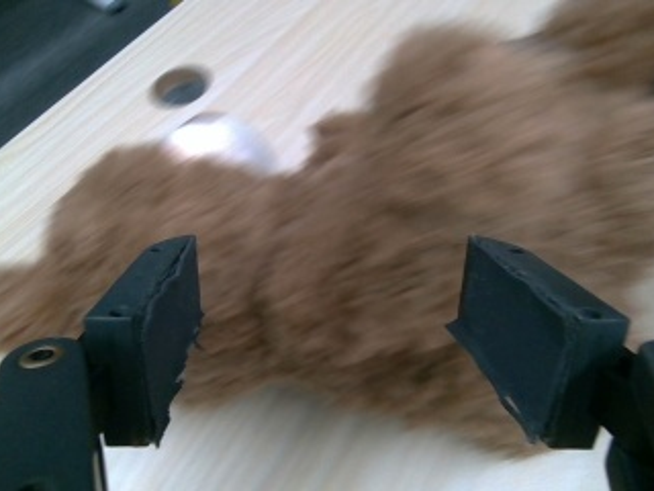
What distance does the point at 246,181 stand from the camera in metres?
0.184

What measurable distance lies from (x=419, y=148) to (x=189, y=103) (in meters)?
0.255

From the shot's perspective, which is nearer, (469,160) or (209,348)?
(469,160)

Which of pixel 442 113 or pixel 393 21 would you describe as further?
pixel 393 21

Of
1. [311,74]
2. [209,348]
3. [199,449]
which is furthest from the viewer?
[311,74]

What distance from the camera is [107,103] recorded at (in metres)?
0.354

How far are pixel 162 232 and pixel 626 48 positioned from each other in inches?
6.95

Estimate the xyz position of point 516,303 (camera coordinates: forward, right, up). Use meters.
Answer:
(0.086, 0.035, -0.011)

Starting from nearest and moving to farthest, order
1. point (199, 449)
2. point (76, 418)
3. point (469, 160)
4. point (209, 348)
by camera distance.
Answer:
point (76, 418) < point (469, 160) < point (209, 348) < point (199, 449)

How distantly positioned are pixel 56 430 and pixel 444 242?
0.427 ft

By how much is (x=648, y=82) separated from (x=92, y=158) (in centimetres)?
33.2

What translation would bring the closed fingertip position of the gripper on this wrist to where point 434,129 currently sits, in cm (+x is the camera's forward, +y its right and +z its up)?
(4.1, 3.5, 4.6)

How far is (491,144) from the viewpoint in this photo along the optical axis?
14.8cm

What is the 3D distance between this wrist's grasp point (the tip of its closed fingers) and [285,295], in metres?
0.057

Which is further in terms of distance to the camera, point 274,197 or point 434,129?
point 274,197

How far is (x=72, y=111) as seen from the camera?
1.155ft

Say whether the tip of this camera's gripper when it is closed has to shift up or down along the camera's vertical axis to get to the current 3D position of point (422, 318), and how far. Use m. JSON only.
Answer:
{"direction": "down", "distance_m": 0.020}

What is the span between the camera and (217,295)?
17.0 cm

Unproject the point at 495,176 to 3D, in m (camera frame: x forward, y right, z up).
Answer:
(0.148, 0.054, 0.022)

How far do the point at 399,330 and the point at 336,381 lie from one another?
38 millimetres

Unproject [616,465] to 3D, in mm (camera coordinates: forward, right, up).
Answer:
(70, 43, -33)

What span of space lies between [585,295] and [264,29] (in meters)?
0.385

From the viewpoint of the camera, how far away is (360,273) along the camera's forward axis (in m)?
0.163

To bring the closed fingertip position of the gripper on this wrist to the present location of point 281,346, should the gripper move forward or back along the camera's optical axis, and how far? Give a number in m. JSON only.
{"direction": "forward", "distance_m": 0.060}

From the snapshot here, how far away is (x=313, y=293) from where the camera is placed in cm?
16.6

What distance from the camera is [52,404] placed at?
54 millimetres

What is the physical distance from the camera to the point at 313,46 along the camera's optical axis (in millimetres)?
375
